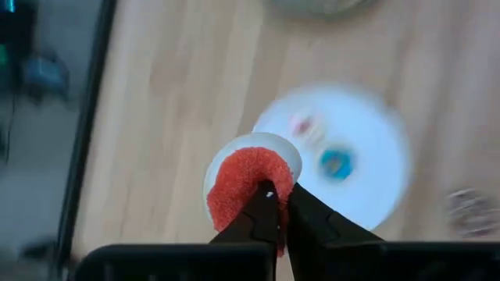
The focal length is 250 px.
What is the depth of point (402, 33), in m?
0.32
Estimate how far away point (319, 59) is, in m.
0.35
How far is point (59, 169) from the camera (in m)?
0.53
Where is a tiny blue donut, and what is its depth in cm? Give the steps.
Position in the image: (336, 158)
Edge pixels: (319, 164), (352, 164)
Apparent size = 352 - 319 = 33 px
Physical size ≈ 4.2 cm
Distance from the camera = focal length · physical size / apparent size = 250 · 4.2 / 33 = 31.8 cm
